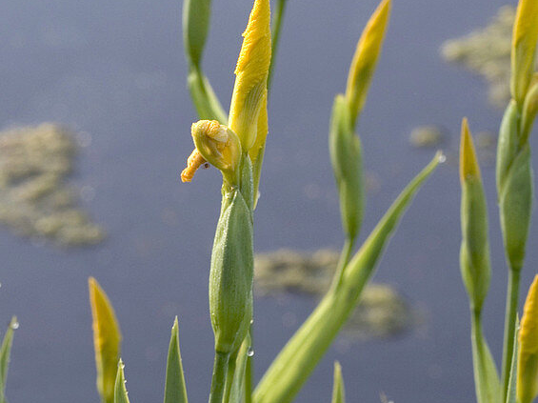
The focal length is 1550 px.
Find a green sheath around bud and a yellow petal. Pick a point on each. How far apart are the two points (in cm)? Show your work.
Green sheath around bud: pixel (473, 224), depth ≈ 55.1 cm
Yellow petal: pixel (253, 77), depth ≈ 39.8 cm
Gap in the image plane ≈ 8.8 cm
Depth gap = 55.1 - 39.8 = 15.3 cm
Total distance = √(gap in the image plane² + depth gap²) = √(8.8² + 15.3²) = 17.7 cm
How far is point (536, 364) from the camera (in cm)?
49.8
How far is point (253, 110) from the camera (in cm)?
40.0
